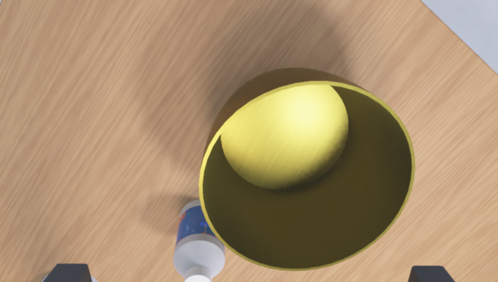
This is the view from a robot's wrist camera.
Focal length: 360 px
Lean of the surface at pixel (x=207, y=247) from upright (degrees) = 36°
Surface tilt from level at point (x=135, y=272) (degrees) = 0°
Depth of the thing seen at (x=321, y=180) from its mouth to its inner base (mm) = 127 millimeters
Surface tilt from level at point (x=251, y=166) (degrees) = 0°
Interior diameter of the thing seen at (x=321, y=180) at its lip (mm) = 198 millimeters
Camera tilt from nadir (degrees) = 24°
